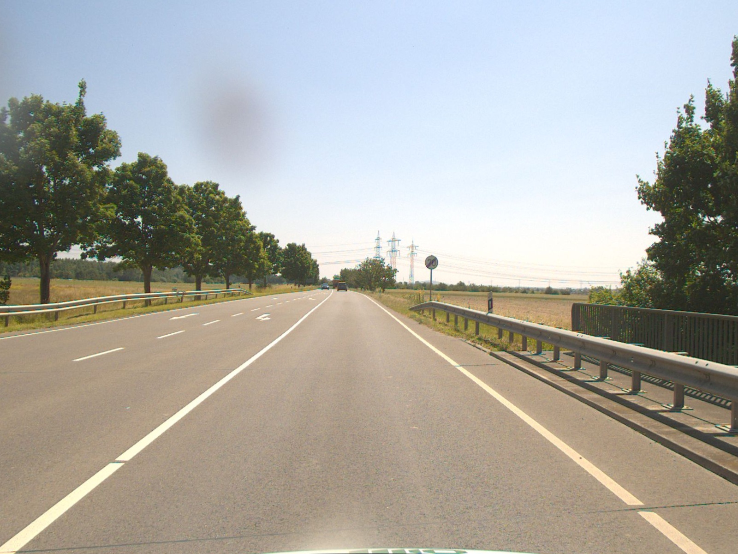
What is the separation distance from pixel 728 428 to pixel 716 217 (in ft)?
47.0

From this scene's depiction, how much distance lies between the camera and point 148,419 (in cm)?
804

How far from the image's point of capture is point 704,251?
20319 millimetres

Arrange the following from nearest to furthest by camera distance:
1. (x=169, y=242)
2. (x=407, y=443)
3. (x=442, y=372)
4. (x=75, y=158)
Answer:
(x=407, y=443), (x=442, y=372), (x=75, y=158), (x=169, y=242)

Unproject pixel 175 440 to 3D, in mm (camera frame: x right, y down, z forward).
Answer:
(-1819, 1466, 7007)

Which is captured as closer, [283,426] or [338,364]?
[283,426]

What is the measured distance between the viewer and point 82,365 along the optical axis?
43.4 ft

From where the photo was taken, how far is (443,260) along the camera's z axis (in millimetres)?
34189

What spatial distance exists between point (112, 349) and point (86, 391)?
21.3 ft

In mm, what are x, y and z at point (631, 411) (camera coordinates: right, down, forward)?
(2939, 1438, 8361)

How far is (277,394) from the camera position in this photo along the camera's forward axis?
387 inches

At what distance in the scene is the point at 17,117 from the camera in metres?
31.4

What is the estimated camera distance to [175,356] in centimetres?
1499

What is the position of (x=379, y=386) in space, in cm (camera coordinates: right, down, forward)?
(15, 147, 1054)

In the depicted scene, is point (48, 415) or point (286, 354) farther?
point (286, 354)

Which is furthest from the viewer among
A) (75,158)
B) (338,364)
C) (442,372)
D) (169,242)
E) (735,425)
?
(169,242)

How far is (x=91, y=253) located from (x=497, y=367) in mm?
39053

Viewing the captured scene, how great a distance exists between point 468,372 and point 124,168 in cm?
3730

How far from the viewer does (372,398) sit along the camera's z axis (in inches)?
375

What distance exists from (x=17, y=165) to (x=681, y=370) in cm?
3033

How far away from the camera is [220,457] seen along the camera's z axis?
6368 mm

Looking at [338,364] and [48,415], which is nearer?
[48,415]

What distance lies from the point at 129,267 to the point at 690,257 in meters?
37.7
